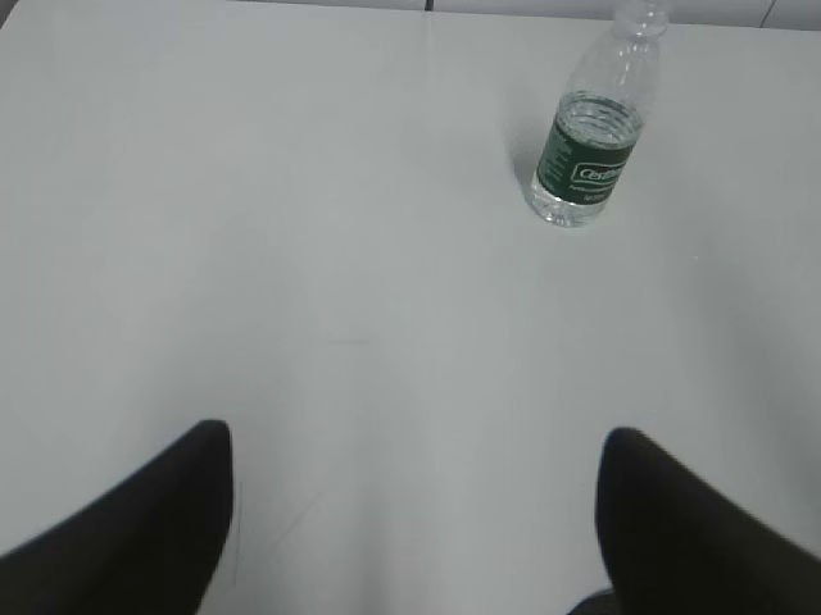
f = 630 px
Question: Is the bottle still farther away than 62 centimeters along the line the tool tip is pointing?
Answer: no

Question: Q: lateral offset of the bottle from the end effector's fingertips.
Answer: 12.4 centimeters right to line up with the bottle.

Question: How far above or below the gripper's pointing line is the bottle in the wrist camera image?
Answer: The bottle is 3.6 centimeters up.

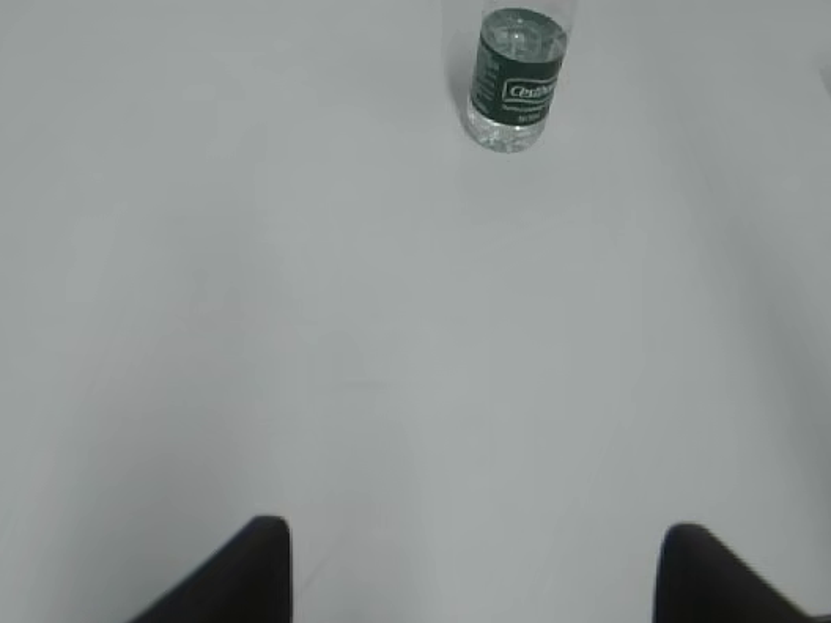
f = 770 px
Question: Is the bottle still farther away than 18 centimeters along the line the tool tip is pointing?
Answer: yes

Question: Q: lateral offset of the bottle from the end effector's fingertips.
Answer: 3.0 centimeters right to line up with the bottle.

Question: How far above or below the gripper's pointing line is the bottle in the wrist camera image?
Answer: The bottle is 8.3 centimeters up.

